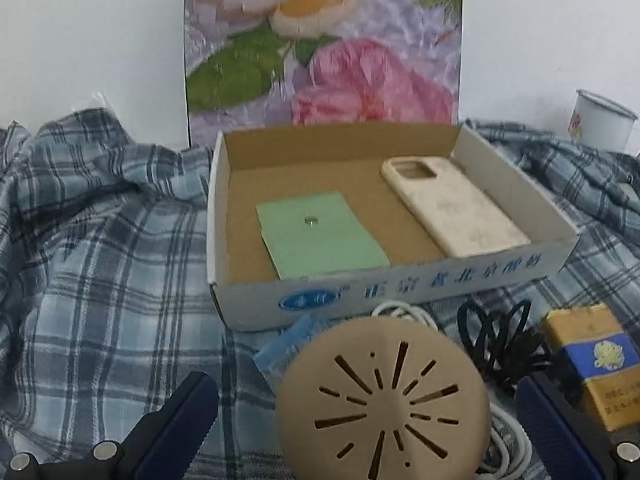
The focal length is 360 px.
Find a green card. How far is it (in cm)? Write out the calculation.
Pixel: (318, 236)
Endpoints: (263, 243), (364, 228)
Apparent size = √((364 − 263)² + (243 − 228)²) = 102 px
True size ≈ 6.8 cm
Depth = focal length × true size / apparent size = 360 × 6.8 / 102 = 24.0 cm
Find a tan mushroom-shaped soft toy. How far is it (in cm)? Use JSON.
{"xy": [383, 417], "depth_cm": 11.5}
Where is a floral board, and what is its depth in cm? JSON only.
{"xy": [324, 11], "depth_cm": 28.3}
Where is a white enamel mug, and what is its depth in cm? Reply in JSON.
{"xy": [604, 119], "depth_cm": 37.8}
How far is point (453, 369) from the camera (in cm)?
12.9
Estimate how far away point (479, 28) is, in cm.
37.6
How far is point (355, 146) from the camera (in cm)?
31.6
